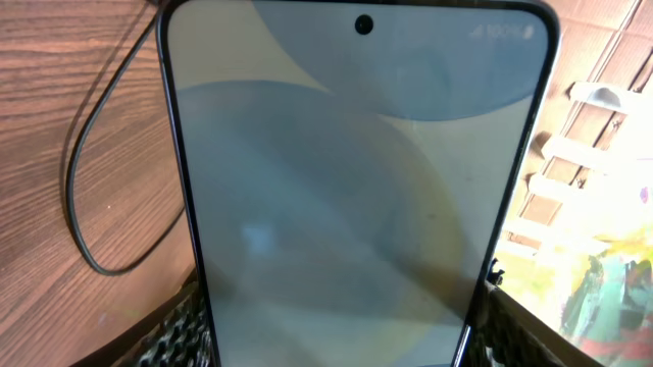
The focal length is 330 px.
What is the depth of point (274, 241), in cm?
8.5
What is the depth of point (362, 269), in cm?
8.9
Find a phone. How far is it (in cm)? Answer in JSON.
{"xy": [354, 105], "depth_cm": 7.1}
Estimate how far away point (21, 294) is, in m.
0.225
